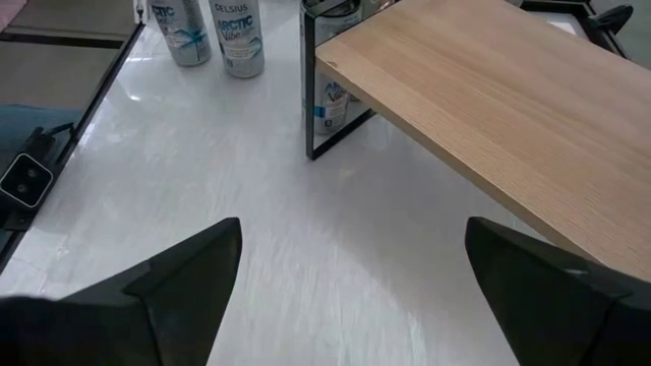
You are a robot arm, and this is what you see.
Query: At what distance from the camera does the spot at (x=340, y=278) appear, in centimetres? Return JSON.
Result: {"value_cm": 32.2}
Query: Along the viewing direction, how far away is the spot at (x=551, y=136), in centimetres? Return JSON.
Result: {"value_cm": 23.2}
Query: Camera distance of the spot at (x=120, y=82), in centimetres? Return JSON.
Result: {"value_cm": 44.9}
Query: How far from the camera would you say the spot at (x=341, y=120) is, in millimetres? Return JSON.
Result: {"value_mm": 397}
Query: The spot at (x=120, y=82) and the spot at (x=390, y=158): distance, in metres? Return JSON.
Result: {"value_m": 0.375}
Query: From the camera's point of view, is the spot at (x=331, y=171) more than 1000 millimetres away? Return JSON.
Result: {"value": false}
